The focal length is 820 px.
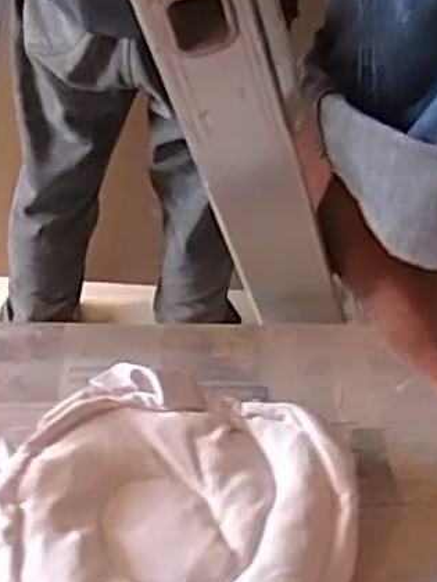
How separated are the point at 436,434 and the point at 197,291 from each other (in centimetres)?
75.1

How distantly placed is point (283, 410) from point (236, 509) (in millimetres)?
64

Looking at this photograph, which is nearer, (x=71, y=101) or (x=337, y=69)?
(x=337, y=69)

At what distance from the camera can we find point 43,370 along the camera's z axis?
0.518 meters

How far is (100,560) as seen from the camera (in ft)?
1.352

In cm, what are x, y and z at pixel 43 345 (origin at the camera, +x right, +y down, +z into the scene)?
(-11.3, 3.6, 52.9)

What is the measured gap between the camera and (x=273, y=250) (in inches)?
21.44

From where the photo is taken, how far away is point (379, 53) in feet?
1.323

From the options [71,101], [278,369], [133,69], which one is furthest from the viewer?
[71,101]

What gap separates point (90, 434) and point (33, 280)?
829 mm

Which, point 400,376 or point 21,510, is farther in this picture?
point 400,376

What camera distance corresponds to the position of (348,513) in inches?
17.13

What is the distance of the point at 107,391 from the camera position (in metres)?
0.481

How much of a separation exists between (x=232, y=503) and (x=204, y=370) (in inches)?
4.42

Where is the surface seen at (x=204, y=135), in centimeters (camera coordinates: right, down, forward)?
(-0.8, -8.9, 47.5)

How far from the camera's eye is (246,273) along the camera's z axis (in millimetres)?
553

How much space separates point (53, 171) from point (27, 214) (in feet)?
0.259

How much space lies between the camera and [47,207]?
117.5 centimetres

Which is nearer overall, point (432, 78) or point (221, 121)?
point (432, 78)

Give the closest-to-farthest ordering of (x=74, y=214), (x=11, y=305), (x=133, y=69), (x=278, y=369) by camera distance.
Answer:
(x=278, y=369) → (x=133, y=69) → (x=74, y=214) → (x=11, y=305)

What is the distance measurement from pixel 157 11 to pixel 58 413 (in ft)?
0.738

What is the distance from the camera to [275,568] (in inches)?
16.05

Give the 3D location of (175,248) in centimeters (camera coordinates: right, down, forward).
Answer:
(-6.3, -6.1, 120.9)
